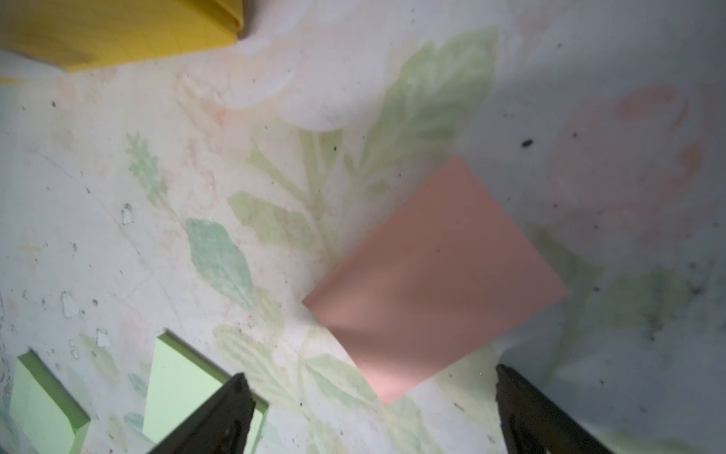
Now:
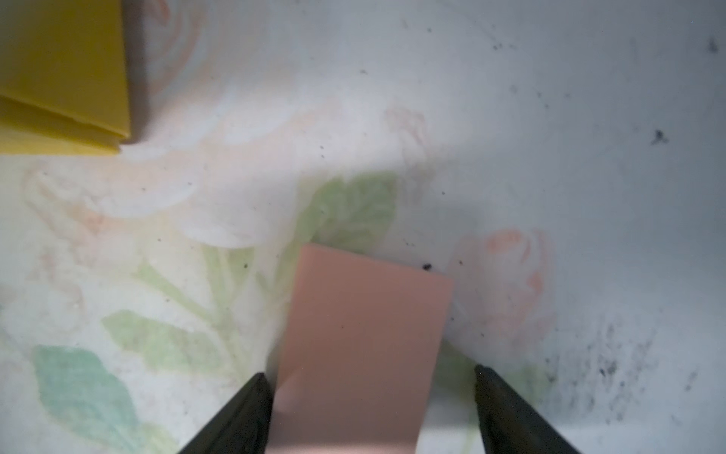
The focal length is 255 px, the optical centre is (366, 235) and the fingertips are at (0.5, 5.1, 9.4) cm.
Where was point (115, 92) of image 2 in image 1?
out of view
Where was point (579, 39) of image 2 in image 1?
out of view
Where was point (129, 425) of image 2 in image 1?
[247, 287]
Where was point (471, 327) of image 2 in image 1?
[581, 217]
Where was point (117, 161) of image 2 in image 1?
[234, 56]
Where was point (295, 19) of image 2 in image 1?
out of view
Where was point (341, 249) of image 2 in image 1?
[427, 127]
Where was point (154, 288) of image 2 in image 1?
[262, 171]
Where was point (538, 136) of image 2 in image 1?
out of view
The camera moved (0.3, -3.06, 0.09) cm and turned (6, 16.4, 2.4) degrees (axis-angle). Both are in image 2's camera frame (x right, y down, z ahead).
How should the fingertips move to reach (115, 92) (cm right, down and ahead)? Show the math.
In image 1: out of view, so can't triangulate
Depth ~ 7.7 cm
Right of the camera ~ -7.6 cm
Down from the camera ~ -4.1 cm
From the fingertips = (right, down, depth) - fingertips = (-7.6, -4.1, 7.7) - (0.5, 5.1, 9.4) = (-8.1, -9.2, -1.7) cm
Between the fingers? no
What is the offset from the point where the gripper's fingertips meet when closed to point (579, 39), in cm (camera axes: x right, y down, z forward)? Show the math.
In image 1: out of view, so can't triangulate
Depth ~ 8.6 cm
Right of the camera ~ 7.2 cm
Down from the camera ~ -6.2 cm
From the fingertips = (right, down, depth) - fingertips = (7.2, -6.2, 8.6) - (0.5, 5.1, 9.4) = (6.7, -11.3, -0.8) cm
Between the fingers? no
